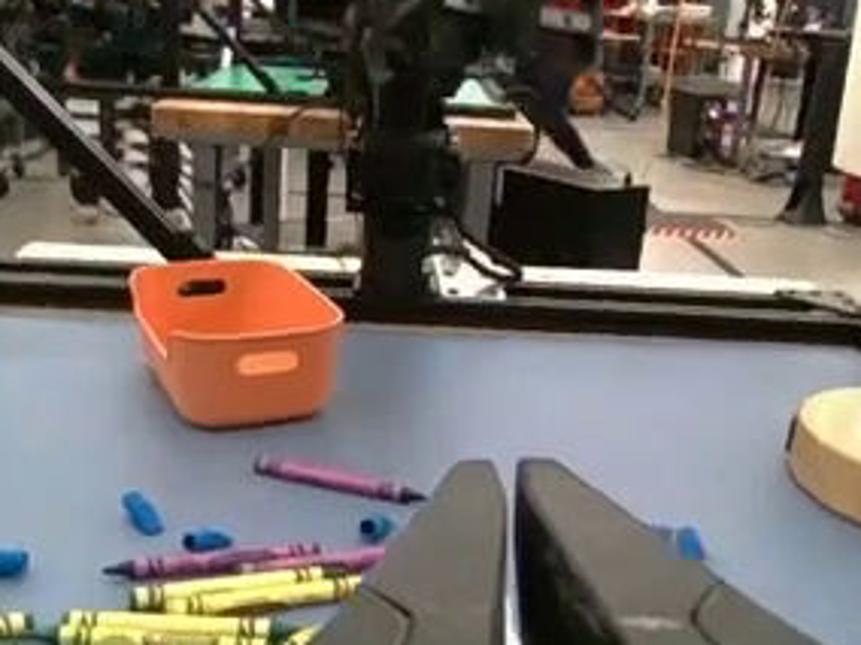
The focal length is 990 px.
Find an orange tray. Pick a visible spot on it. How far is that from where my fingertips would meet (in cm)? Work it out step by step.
Where the fingertips would meet: at (508, 518), depth ≈ 10.9 cm
Orange tray: at (222, 304), depth ≈ 67.9 cm
Ahead = object depth - fingertip depth = 67.9 - 10.9 = 57.0 cm
Right of the fingertips ≈ -14.2 cm
Down from the fingertips ≈ -5.1 cm
Total distance = √(ahead² + right² + down²) = √(57.0² + (-14.2)² + (-5.1)²) = 59.0 cm
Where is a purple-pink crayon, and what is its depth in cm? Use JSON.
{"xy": [325, 476], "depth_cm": 50.4}
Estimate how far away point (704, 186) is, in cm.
515.6
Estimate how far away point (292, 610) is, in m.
0.400
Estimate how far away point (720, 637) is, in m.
0.066
